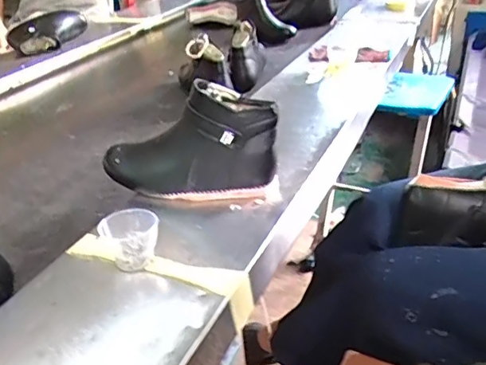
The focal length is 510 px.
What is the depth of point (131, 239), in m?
0.569
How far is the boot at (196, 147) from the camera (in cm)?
72.0
